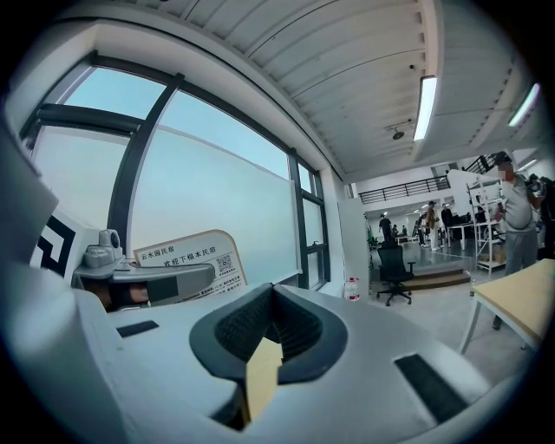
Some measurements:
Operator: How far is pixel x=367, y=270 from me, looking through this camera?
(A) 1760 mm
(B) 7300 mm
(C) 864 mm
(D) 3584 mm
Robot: (A)
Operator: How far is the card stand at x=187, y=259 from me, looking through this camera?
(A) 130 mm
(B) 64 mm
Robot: (A)
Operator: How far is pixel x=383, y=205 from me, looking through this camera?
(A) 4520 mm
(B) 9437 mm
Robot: (A)
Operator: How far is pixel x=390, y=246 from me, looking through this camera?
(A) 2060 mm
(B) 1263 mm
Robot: (A)
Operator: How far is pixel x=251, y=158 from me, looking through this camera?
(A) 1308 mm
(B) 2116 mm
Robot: (A)
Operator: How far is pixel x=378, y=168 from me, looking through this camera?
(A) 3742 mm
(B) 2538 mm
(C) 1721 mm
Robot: (B)
